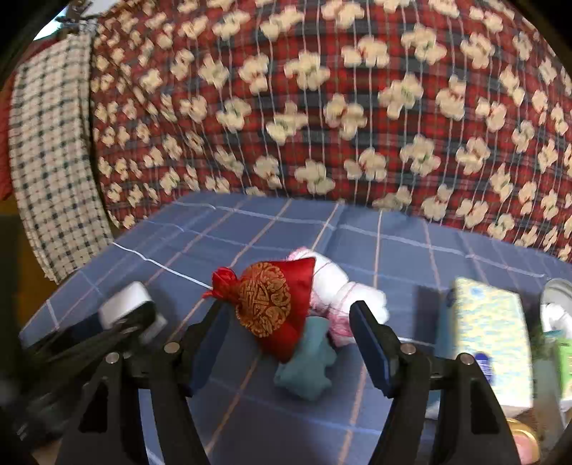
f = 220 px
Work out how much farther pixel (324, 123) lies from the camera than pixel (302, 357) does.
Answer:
Around 18.6 cm.
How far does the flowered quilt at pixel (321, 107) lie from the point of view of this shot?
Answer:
Around 30.9 cm.
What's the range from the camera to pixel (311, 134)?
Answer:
Around 34.6 cm.
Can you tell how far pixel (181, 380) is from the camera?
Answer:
Around 5.8 cm.
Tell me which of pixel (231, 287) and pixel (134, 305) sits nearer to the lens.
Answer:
Pixel (134, 305).
